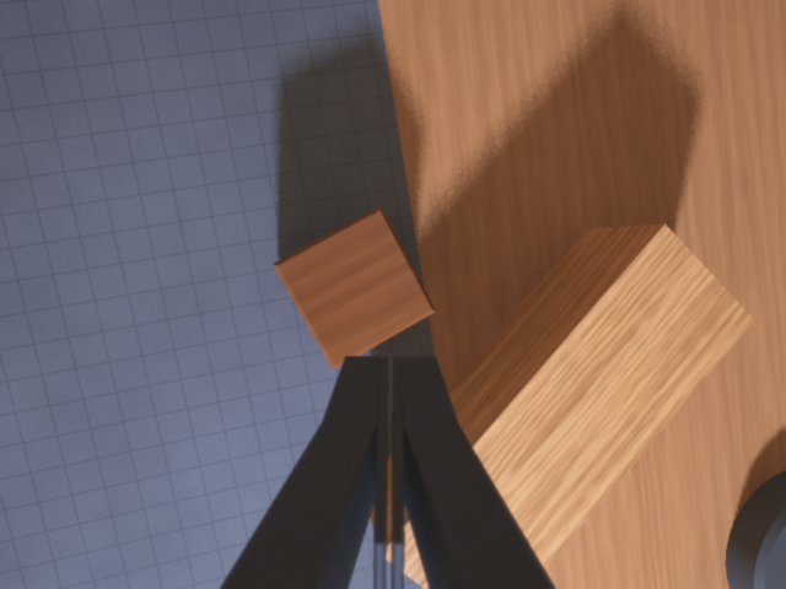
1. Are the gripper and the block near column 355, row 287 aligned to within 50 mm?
Yes.
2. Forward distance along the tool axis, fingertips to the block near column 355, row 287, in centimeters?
8.6 cm.
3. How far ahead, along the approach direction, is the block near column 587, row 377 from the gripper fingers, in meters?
0.076 m.
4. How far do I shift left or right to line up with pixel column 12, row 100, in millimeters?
Left 141 mm.
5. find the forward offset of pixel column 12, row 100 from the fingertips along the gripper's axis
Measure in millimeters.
130 mm.
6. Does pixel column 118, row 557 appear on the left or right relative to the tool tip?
Left.
